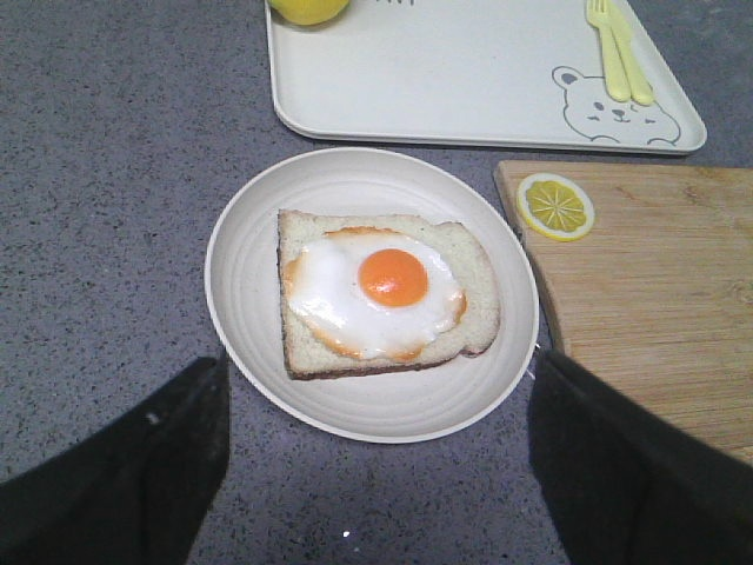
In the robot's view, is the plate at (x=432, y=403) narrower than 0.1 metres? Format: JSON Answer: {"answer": false}
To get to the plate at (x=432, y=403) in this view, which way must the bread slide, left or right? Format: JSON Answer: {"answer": "right"}
